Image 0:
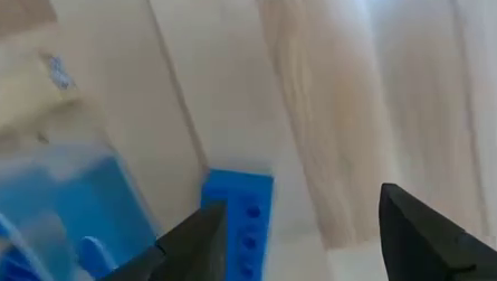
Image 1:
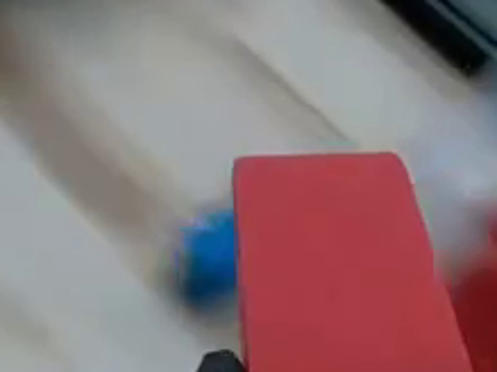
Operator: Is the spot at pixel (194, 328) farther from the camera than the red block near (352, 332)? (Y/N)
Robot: Y
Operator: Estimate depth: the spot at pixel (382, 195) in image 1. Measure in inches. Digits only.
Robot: 4.7
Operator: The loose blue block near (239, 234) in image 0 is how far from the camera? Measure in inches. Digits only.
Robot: 6.5
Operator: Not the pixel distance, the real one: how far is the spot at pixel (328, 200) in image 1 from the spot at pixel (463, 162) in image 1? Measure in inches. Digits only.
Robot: 10.7
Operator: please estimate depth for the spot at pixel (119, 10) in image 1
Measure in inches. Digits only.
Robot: 14.8
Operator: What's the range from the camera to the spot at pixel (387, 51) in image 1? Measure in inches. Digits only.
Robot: 16.2
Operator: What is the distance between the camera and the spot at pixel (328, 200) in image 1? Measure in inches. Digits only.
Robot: 4.6
